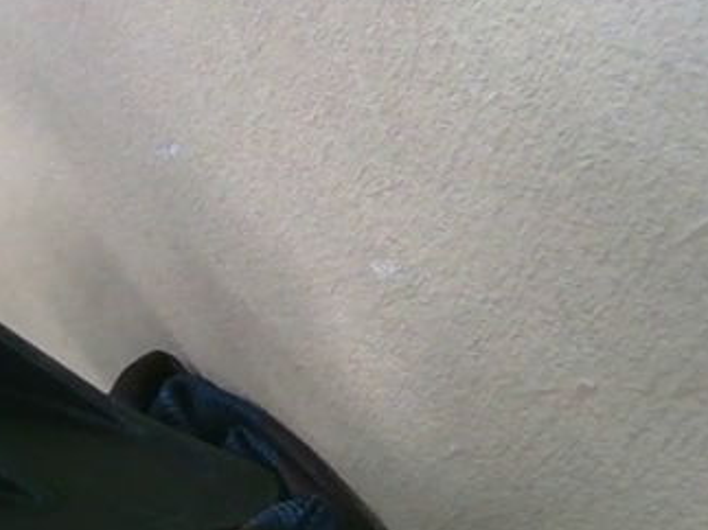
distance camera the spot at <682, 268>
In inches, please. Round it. 4 in
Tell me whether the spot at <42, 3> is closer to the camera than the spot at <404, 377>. no
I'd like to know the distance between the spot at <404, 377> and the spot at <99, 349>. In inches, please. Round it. 3 in
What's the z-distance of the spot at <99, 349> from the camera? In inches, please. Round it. 8 in
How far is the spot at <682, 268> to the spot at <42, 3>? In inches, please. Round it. 6 in
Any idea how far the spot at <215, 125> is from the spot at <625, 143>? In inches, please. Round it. 3 in
